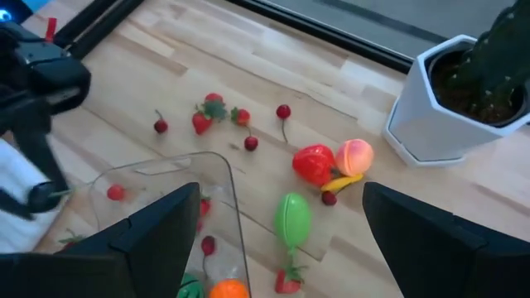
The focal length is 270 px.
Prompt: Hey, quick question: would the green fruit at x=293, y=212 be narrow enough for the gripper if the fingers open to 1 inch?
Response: no

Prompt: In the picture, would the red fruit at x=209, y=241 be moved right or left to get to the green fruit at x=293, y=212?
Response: right

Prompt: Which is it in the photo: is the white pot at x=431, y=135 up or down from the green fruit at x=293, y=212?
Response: up

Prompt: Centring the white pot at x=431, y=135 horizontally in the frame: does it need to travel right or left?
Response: left

